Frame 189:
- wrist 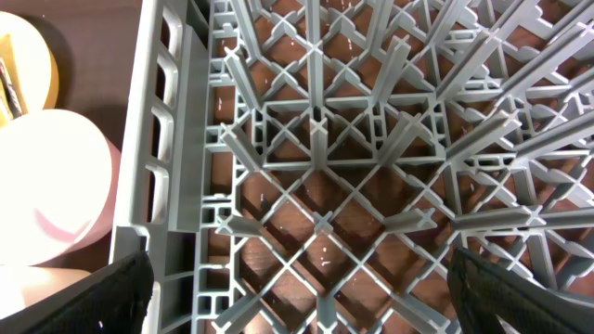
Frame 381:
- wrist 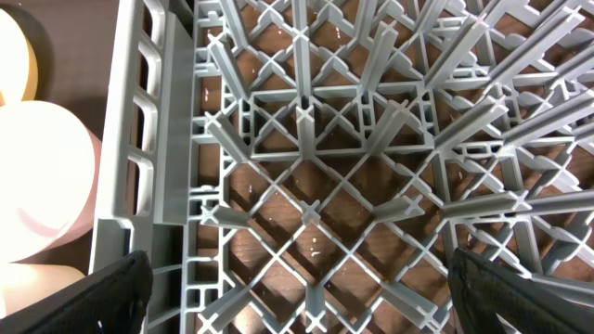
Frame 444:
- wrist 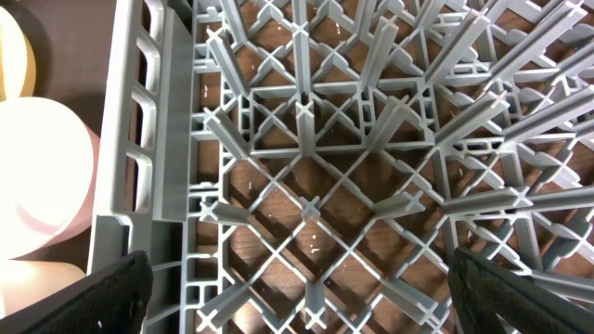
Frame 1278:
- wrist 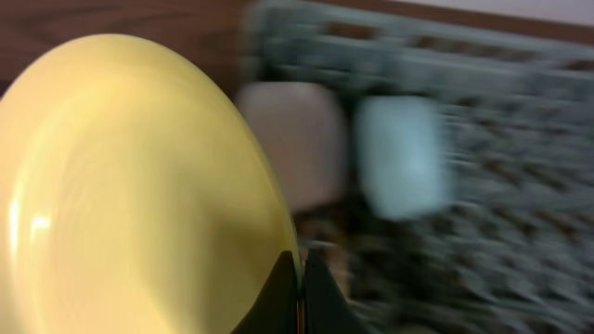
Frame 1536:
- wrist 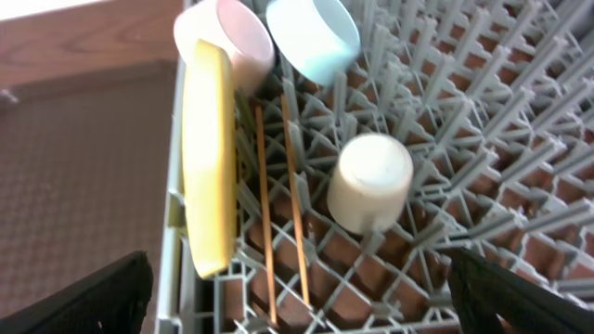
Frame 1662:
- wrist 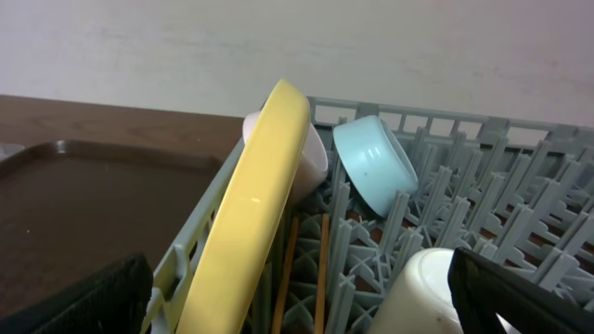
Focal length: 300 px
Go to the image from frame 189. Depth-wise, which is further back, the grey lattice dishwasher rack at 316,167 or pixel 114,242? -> the grey lattice dishwasher rack at 316,167
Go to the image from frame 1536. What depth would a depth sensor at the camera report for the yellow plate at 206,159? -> 166 mm
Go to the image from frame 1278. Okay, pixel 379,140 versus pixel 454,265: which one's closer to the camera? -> pixel 379,140
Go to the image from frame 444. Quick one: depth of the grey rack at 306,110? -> 165 mm
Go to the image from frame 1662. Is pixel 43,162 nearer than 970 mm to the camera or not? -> yes
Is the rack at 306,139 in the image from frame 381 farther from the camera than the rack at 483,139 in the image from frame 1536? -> no
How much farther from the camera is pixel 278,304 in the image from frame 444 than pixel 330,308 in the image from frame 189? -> 56 mm
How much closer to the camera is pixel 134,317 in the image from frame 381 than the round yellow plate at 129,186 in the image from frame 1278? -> 63 mm
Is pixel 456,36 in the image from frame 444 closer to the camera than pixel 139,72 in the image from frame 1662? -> yes
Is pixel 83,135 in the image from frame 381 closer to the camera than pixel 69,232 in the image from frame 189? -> yes
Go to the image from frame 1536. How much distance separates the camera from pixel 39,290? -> 326 mm
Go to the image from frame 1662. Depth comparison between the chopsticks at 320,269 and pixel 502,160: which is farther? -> pixel 502,160
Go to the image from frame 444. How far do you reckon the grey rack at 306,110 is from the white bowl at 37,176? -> 252 mm
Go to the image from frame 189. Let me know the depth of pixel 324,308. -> 177 mm
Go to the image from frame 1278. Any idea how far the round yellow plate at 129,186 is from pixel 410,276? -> 276 mm
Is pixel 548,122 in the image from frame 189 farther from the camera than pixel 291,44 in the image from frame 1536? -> no
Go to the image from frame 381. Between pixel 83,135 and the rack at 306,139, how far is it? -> 169 mm
